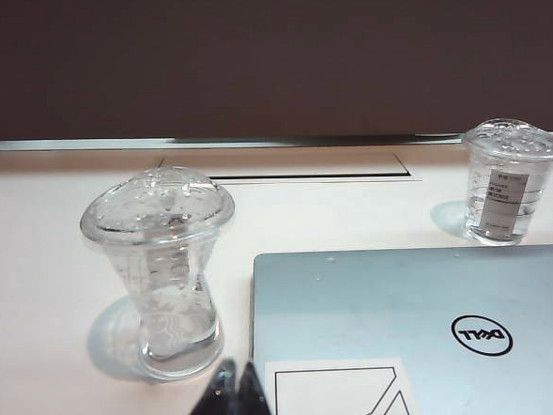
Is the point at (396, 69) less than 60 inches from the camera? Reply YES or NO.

YES

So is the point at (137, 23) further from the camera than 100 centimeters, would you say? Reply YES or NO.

NO

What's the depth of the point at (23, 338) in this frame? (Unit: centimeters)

33.5 centimeters

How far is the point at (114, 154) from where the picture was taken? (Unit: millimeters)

707 millimeters

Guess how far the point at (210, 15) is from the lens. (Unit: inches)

24.5 inches

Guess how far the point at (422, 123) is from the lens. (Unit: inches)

28.2 inches

